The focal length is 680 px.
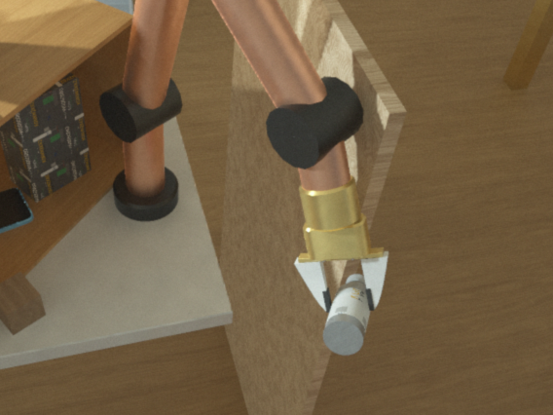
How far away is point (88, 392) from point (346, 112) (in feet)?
4.24

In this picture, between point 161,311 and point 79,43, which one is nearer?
point 79,43

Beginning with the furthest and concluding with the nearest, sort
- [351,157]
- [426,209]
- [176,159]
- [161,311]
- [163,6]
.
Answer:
[426,209], [176,159], [161,311], [351,157], [163,6]

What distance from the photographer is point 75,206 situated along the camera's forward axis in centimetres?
100.9

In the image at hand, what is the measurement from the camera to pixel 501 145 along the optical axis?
8.356 feet

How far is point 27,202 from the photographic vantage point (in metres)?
1.00

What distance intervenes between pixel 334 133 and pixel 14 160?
50.6cm

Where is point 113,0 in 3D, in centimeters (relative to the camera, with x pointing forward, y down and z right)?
(252.7, -76.9, -60.6)

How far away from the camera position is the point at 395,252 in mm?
2149

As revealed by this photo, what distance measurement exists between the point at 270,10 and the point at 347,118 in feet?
0.46

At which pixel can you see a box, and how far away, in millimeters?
[48, 140], 951 millimeters

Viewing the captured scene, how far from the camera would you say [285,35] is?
68.3 cm

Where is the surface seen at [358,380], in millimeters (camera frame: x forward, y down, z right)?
(1841, 465, 222)

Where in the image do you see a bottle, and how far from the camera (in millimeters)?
[348, 318], 772 millimeters

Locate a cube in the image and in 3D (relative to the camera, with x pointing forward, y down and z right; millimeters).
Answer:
(17, 303), at (846, 118, -320)

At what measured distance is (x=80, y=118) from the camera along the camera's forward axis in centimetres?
97.5

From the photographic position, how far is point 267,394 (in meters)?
1.49

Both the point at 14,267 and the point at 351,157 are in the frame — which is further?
the point at 14,267

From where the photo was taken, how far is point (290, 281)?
1171 millimetres

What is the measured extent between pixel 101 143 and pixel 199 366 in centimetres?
89.4
